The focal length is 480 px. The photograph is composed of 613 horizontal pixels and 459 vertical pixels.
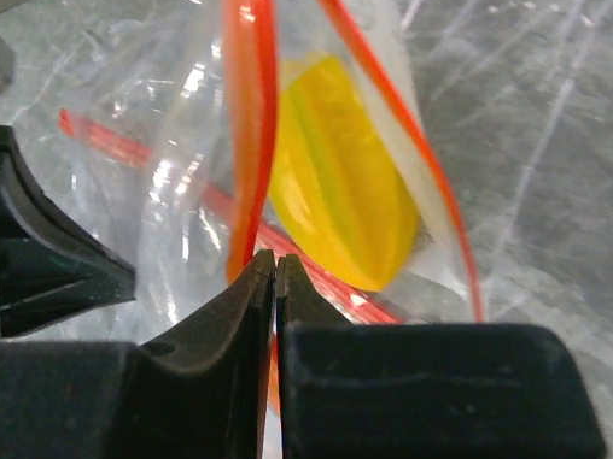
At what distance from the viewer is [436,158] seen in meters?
0.200

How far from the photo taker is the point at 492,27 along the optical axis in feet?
0.603

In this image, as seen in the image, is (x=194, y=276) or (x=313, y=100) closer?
(x=313, y=100)

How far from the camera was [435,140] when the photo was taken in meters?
0.199

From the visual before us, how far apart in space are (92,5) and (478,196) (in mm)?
278

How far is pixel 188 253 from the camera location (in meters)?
0.275

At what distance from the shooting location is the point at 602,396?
177 mm

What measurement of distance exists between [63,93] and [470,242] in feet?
0.961

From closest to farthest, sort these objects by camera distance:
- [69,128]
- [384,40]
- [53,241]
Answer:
1. [384,40]
2. [53,241]
3. [69,128]

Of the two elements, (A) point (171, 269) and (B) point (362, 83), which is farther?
(A) point (171, 269)

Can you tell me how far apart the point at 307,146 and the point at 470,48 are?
7.8 centimetres

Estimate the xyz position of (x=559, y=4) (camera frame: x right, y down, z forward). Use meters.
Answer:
(0.094, -0.083, 0.172)

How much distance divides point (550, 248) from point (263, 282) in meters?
0.122

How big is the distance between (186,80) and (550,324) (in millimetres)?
219

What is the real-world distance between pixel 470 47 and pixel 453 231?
75 mm

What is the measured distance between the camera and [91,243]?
25.9 cm

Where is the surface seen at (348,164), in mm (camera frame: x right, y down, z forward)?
(16, -25, 183)

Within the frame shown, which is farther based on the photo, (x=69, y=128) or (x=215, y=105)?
(x=69, y=128)

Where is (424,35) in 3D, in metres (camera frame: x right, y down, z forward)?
(0.050, -0.083, 0.198)

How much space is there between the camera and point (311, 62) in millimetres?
191

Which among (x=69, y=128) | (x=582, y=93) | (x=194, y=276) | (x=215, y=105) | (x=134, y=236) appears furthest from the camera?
(x=69, y=128)

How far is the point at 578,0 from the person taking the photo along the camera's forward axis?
16.8 cm

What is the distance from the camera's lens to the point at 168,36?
27.2 centimetres
